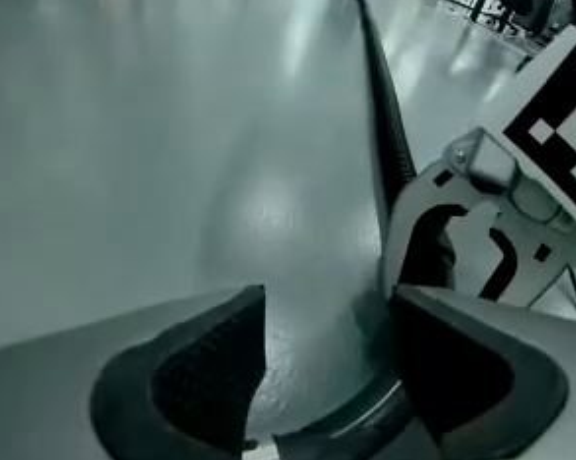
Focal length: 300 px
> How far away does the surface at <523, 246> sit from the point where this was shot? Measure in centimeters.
around 14.0 centimetres
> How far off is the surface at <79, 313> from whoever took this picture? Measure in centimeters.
around 20.2 centimetres
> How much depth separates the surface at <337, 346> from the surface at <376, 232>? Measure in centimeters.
around 7.5 centimetres
